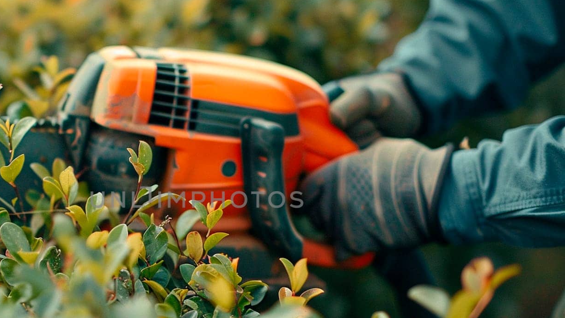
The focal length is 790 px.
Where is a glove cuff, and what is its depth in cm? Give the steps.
Position in the image: (438, 192)
Edge pixels: (432, 241), (445, 144)
Span in pixels = sqrt((445 - 432)**2 + (241 - 144)**2) = 98 px
True span ~ 10.4 cm
Depth = focal length * true span / span in pixels = 790 * 10.4 / 98 = 83.8 cm
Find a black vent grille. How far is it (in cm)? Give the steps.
Position in the image: (171, 96)
Edge pixels: (169, 126), (173, 63)
Span in pixels = sqrt((173 - 169)**2 + (126 - 63)**2) = 63 px
True span ~ 6.4 cm
Depth = focal length * true span / span in pixels = 790 * 6.4 / 63 = 80.3 cm
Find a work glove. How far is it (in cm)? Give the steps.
Position in the image: (378, 197)
Edge pixels: (310, 218), (443, 176)
Span in pixels = sqrt((443 - 310)**2 + (218 - 176)**2) = 139 px
True span ~ 15.1 cm
Depth = focal length * true span / span in pixels = 790 * 15.1 / 139 = 85.8 cm
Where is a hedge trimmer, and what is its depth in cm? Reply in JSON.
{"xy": [187, 146], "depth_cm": 80.8}
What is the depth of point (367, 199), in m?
0.86
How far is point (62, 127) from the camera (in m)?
0.81
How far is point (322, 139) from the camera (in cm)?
91.2
